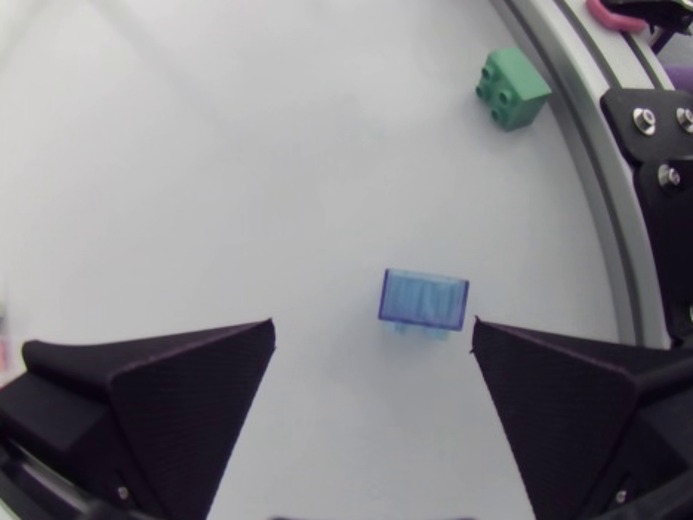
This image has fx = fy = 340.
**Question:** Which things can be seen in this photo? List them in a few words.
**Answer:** blue brick, green brick, gripper fingers, metal rail, white surface

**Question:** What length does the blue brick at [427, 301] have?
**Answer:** approx. 31 mm

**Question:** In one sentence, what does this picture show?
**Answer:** Two dark gripper fingers reach over a white surface holding a translucent blue toy brick and a green toy brick, with a curved metal rail at the right.

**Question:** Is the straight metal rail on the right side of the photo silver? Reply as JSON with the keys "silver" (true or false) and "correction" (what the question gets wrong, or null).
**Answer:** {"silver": true, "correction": "The rail is curved, not straight."}

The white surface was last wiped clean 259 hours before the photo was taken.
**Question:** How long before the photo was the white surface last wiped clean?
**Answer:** 259 hours

